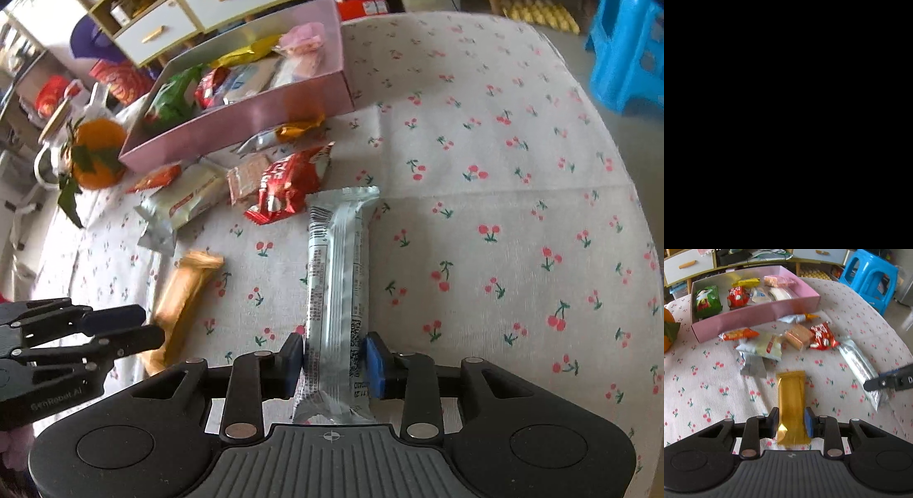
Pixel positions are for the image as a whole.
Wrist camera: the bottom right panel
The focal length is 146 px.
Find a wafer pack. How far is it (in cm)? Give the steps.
Location: (798, 337)
Edges: (790, 328), (809, 345)
Size in pixels = √((809 - 790)² + (345 - 328)²) = 25 px
True size ≈ 4.2 cm
Depth = focal length × true size / size in pixels = 146 × 4.2 / 25 = 24.5 cm
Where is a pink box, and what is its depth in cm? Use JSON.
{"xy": [757, 316], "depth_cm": 23.6}
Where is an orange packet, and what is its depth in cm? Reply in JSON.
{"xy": [740, 334], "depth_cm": 18.6}
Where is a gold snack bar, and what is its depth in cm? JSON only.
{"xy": [791, 392], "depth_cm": 17.0}
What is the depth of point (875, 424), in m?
0.193
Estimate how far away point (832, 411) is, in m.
0.196
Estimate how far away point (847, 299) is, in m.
0.367
